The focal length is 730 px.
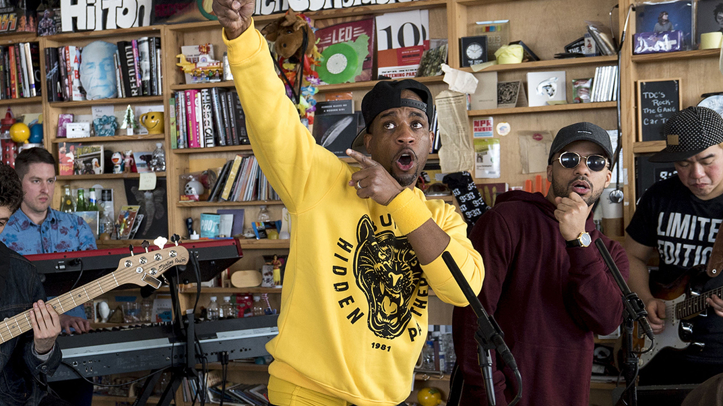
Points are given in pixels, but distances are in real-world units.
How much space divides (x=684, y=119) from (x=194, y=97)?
8.01 ft

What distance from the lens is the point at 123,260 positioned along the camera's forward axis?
2507mm

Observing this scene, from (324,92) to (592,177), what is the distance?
206 cm

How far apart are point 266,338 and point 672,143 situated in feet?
5.88

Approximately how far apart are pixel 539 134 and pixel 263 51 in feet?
8.24

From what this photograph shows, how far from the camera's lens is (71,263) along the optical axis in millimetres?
2727

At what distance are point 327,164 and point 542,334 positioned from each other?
0.88 m

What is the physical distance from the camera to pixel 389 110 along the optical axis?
5.34 ft

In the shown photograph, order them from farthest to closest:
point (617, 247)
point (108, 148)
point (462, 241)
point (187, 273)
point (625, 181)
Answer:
point (108, 148) → point (625, 181) → point (187, 273) → point (617, 247) → point (462, 241)

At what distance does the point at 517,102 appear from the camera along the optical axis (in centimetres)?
366

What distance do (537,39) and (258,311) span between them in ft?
6.68

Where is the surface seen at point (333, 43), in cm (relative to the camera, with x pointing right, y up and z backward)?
(-15, 85, -391)

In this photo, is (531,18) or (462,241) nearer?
(462,241)

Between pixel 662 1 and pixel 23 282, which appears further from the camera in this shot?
pixel 662 1

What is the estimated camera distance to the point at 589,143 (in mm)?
2190

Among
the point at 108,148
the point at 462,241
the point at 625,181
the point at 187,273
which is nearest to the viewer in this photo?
the point at 462,241

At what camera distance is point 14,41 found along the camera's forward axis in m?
4.25

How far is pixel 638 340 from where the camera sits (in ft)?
10.2

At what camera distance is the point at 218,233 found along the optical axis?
13.4ft

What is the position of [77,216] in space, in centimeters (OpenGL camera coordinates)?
(-148, -7, -375)

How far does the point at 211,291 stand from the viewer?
4.01 m

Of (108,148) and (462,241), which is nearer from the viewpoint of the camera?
(462,241)

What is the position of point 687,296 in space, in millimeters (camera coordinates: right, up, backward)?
(1273, -365, -2921)
